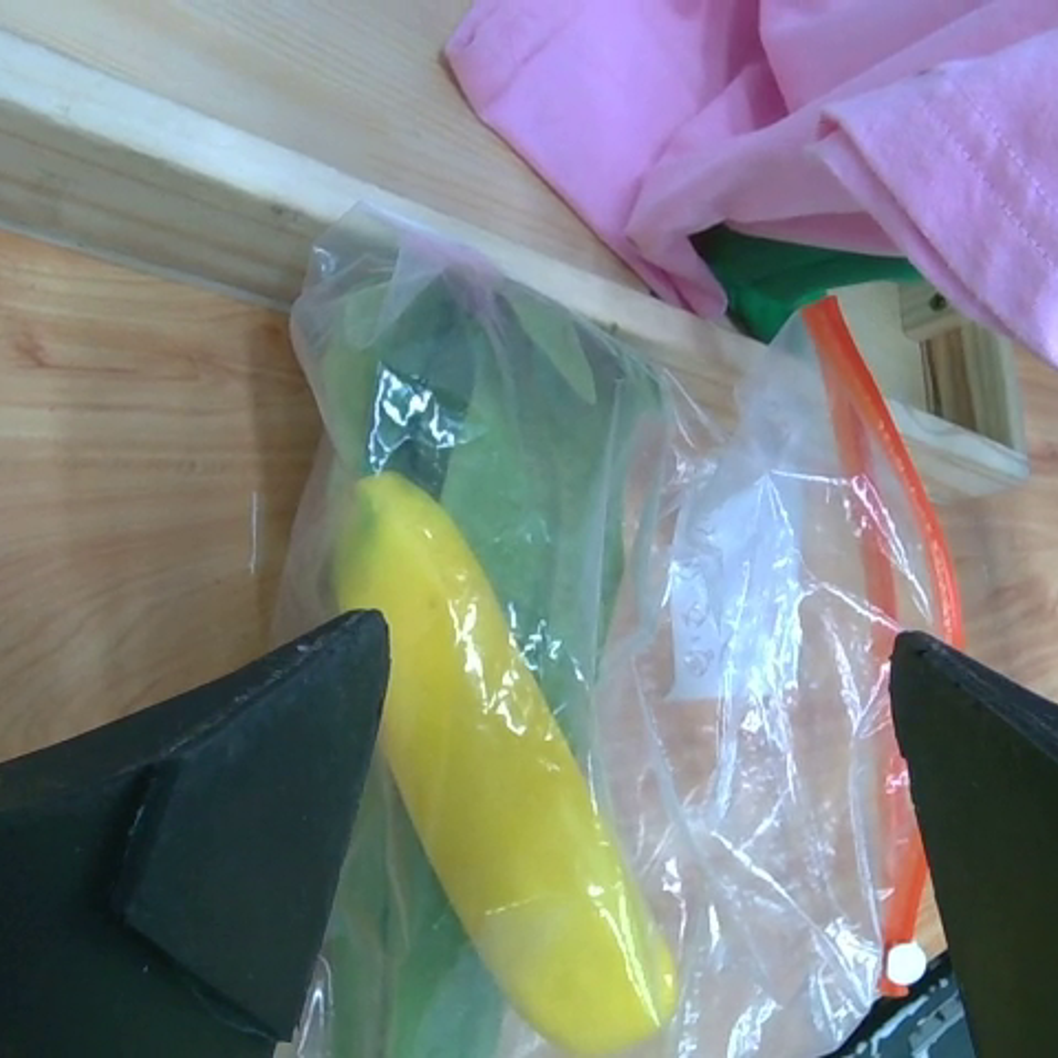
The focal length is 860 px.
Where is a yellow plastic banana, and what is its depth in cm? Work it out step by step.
Pixel: (525, 858)
Edges: (405, 806), (558, 732)
Apparent size = √((558 − 405)² + (806 − 732)²) = 170 px
Actual size ≈ 3.2 cm
Depth = focal length × actual size ÷ apparent size = 860 × 3.2 ÷ 170 = 16.2 cm
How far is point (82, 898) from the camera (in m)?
0.07
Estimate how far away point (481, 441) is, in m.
0.18
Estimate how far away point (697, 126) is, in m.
0.38
